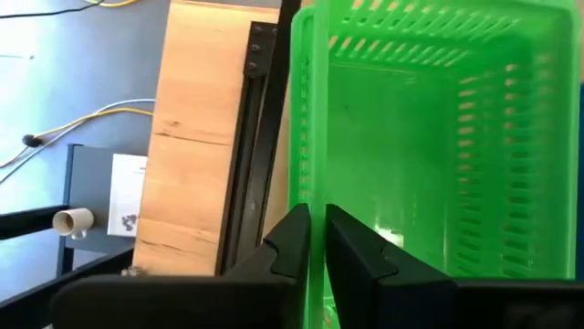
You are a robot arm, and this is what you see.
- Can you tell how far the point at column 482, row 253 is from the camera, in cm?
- 17.5 centimetres
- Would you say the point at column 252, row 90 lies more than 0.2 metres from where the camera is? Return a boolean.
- true
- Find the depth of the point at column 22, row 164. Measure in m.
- 1.295 metres
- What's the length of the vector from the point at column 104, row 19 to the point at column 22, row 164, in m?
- 0.735 metres
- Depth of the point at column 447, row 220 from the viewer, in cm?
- 19.7 centimetres
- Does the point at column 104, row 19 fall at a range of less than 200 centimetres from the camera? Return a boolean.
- true
